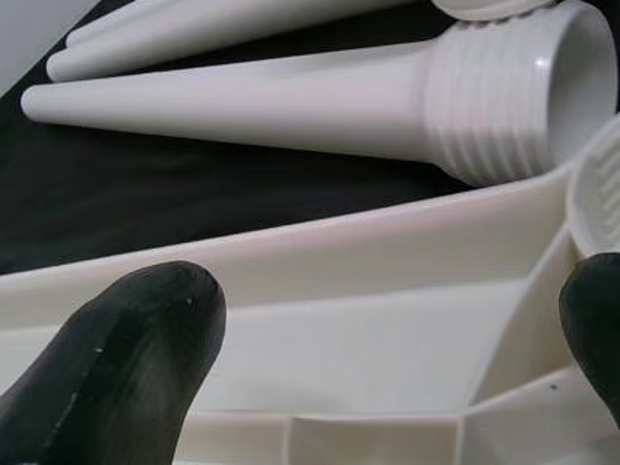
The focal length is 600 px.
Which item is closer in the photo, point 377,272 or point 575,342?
point 575,342

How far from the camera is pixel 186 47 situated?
33.0 centimetres

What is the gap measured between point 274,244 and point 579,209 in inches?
3.23

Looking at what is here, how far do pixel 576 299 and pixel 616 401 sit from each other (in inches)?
0.69

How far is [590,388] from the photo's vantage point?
0.098 m

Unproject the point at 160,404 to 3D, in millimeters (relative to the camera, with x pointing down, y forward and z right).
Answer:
(22, 78, -19)

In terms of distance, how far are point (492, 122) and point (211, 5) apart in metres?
0.214

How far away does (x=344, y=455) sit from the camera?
0.120 metres

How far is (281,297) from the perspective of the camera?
17.6 cm

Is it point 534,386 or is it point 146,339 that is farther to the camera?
point 534,386

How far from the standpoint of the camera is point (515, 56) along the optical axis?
0.464 feet

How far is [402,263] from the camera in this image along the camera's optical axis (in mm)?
152

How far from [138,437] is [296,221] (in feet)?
0.427

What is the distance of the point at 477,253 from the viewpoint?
14.0 cm

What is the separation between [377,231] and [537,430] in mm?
64

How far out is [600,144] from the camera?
122 millimetres

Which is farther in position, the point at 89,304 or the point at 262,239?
the point at 262,239

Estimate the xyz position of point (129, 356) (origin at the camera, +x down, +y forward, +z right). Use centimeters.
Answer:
(1.4, 7.0, -2.1)

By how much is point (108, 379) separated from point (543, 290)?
8.4cm

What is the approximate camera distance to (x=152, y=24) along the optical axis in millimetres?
357

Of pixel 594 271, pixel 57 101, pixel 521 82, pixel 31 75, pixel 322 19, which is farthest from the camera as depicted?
pixel 31 75

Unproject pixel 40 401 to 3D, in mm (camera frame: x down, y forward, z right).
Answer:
(17, 62, -28)

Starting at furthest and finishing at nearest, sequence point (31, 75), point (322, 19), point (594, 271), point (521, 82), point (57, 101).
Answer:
point (31, 75), point (57, 101), point (322, 19), point (521, 82), point (594, 271)
